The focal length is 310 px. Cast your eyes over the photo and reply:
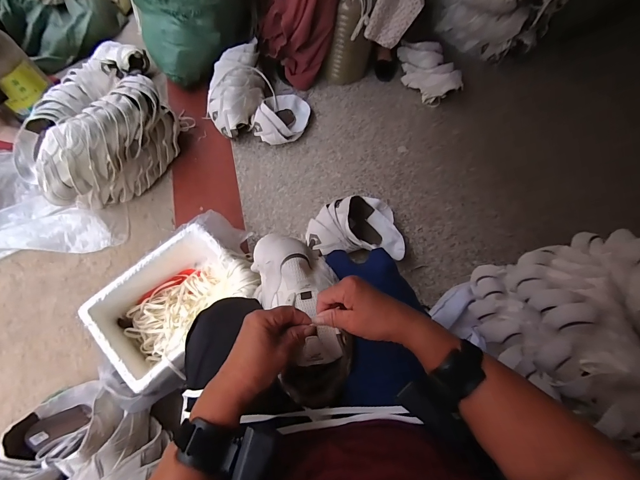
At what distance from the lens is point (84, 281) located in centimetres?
90.4

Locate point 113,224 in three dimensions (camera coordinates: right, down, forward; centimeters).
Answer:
(-67.1, -5.0, 96.6)

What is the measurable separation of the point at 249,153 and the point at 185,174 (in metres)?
0.23

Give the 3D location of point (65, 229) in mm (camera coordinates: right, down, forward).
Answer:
(-798, -32, 923)

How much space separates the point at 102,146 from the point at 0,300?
578mm

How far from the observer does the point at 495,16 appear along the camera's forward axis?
1.29 meters

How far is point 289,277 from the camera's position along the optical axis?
0.45 metres

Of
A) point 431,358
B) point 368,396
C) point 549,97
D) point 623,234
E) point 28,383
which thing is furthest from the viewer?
point 549,97

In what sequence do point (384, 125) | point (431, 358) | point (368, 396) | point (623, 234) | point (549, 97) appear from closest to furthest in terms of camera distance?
1. point (431, 358)
2. point (368, 396)
3. point (623, 234)
4. point (384, 125)
5. point (549, 97)

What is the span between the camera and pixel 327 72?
127.2 centimetres

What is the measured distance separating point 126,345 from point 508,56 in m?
1.85

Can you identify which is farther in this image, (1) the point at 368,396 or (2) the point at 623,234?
(2) the point at 623,234

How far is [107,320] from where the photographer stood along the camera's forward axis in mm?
699

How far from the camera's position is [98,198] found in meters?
0.95

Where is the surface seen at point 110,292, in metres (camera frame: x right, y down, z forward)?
(-0.496, 0.125, 0.696)

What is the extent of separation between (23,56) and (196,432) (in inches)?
56.87

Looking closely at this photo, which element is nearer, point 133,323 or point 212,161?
point 133,323

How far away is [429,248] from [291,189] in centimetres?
49.5

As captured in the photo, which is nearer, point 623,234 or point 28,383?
point 623,234

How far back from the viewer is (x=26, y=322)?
0.86 m

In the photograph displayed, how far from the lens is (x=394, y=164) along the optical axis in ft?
3.78

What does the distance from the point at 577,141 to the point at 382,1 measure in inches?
44.92

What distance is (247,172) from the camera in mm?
1071
